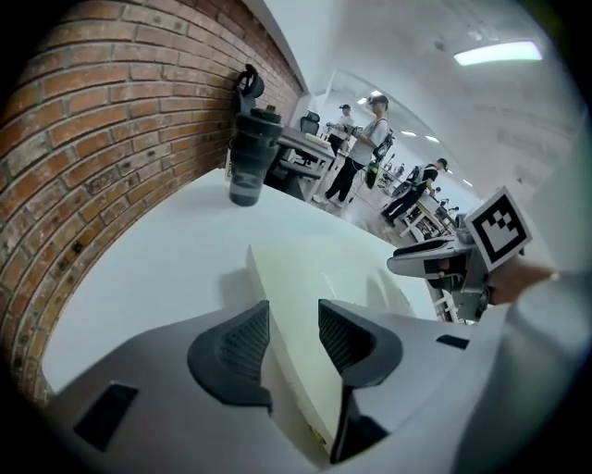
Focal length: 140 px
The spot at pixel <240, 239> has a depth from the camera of 24.4 cm.
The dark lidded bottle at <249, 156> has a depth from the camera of 22.2 cm.
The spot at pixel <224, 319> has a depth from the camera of 6.7 cm.
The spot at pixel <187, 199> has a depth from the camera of 25.2 cm.
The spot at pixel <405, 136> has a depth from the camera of 338.2 cm.
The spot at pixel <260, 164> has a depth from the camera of 24.1 cm.
